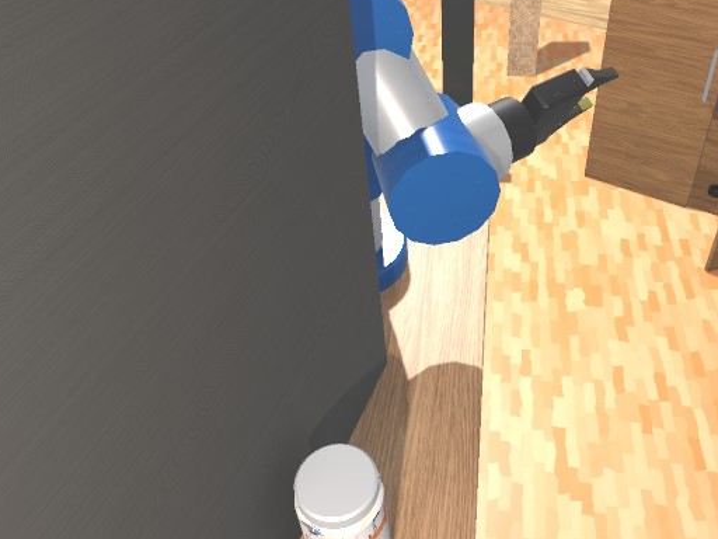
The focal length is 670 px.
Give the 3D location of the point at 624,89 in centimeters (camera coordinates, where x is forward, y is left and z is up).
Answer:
(199.3, -81.9, 55.5)

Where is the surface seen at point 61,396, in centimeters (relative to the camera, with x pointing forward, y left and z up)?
(29.1, 12.3, -5.2)

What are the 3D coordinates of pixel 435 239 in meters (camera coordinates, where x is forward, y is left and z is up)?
(0.635, -0.073, 0.029)

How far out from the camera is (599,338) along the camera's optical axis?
176.3 cm

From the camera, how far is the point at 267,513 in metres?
0.513

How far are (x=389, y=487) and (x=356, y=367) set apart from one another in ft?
0.365

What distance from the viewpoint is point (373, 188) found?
696mm

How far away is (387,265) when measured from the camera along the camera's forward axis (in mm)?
775

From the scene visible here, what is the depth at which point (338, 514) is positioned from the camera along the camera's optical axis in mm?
471

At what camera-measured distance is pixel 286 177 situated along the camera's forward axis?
1.397 ft

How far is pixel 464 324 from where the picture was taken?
0.743 metres

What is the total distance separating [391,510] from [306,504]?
14.4cm

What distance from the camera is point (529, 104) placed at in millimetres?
649

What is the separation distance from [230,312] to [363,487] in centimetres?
17.3

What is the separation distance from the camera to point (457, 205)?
0.612 meters
